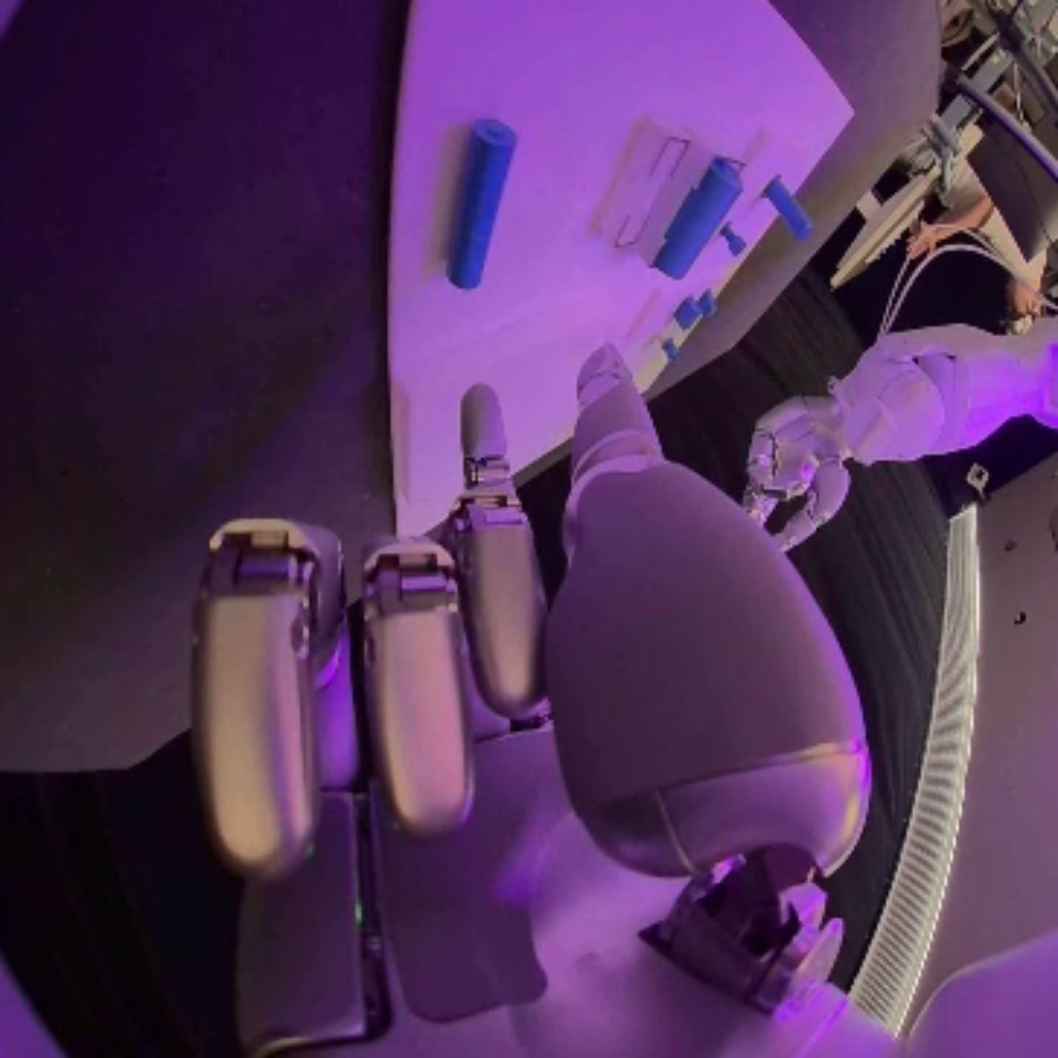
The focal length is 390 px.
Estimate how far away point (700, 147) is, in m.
0.152
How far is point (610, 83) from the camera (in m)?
0.115
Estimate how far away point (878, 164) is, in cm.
40.7
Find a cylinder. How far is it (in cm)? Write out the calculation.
Pixel: (479, 196)
Endpoints: (463, 286), (496, 120)
Size in pixels = √((496 − 463)² + (286 − 120)²) = 169 px
Physical size ≈ 4.8 cm
Depth = focal length × physical size ÷ size in pixels = 390 × 4.8 ÷ 169 = 11.1 cm
